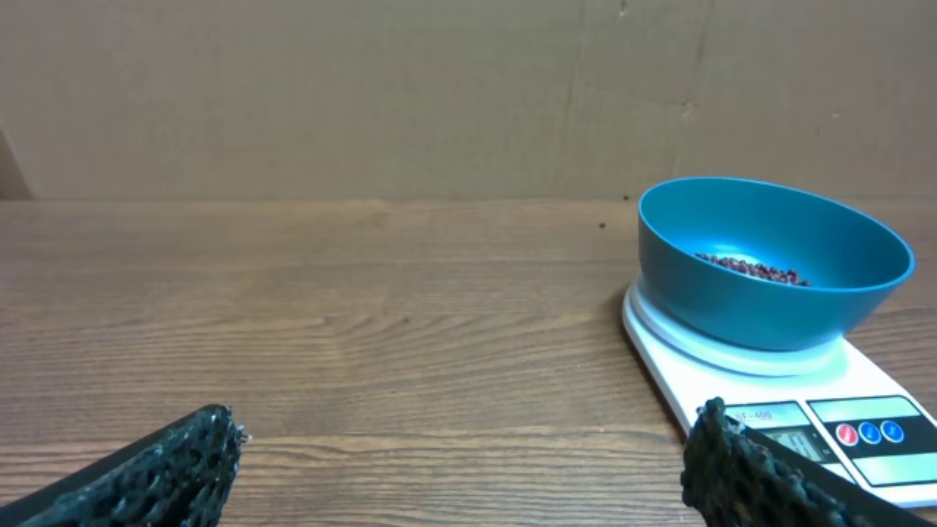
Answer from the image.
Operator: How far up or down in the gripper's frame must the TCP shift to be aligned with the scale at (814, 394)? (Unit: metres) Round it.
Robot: 0.13 down
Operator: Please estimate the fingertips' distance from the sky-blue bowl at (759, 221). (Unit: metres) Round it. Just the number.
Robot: 0.39
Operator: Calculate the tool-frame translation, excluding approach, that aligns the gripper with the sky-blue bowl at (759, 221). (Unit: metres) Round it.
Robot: 0.24 right, 0.07 down
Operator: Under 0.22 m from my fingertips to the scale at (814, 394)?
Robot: no
